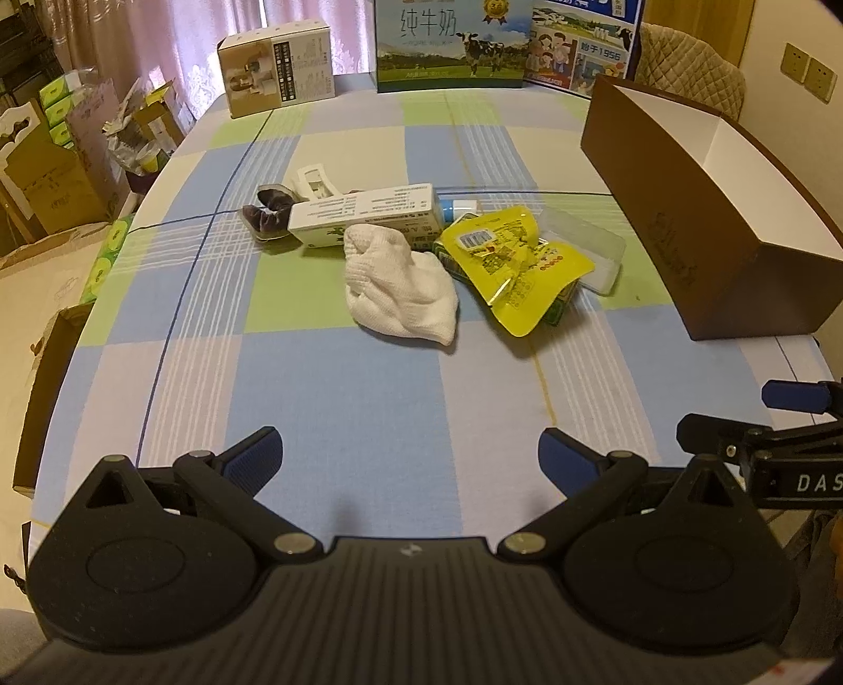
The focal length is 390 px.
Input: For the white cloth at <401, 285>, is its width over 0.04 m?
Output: Yes
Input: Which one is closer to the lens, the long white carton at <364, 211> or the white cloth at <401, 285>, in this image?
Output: The white cloth
